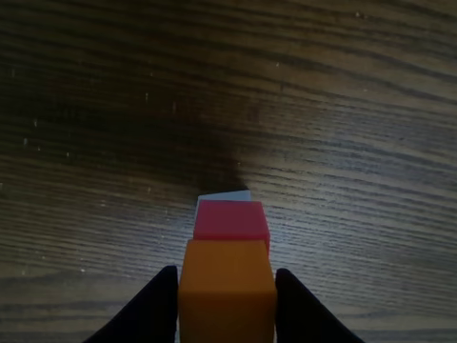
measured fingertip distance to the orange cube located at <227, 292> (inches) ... 0.7
